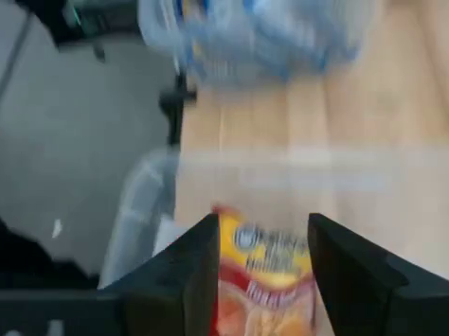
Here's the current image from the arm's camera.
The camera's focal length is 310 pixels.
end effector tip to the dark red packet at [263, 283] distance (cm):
12.7
